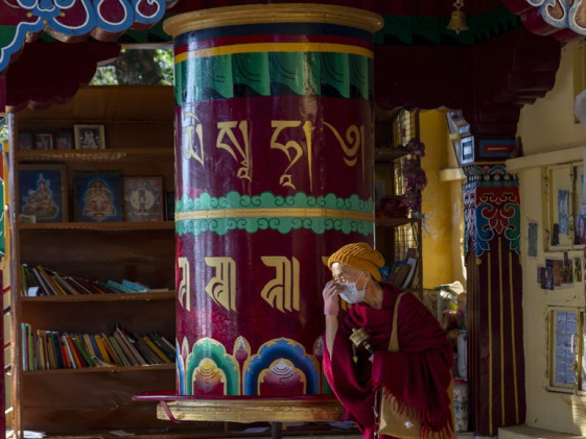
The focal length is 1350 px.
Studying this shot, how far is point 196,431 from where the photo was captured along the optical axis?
8.97 m

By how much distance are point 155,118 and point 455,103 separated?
6.78 ft

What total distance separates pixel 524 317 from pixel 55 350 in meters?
3.13

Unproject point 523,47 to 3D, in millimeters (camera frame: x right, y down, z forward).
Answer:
(1424, -1064, 8305)

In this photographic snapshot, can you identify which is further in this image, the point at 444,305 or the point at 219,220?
the point at 444,305

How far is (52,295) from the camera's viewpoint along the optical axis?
8.83 meters

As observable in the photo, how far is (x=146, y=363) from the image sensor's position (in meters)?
9.04

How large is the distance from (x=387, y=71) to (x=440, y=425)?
10.9ft

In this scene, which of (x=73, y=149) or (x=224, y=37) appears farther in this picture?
(x=73, y=149)

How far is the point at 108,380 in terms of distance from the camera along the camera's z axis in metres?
9.15

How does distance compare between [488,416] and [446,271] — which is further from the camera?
[446,271]

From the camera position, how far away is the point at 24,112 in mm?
9104

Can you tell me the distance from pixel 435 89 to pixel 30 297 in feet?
9.70

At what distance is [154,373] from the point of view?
9220 millimetres

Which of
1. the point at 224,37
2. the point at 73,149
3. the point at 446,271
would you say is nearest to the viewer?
the point at 224,37

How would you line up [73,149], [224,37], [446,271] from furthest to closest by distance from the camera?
[446,271]
[73,149]
[224,37]

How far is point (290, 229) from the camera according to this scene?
5853 millimetres

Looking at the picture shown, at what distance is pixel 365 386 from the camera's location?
5933 millimetres

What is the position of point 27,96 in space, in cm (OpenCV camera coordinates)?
(-163, -76, 832)

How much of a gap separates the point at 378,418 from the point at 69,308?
376 cm

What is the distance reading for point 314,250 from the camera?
588cm

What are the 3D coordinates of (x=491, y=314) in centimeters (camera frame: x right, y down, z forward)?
(133, 64, 900)

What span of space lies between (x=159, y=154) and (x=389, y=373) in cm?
352
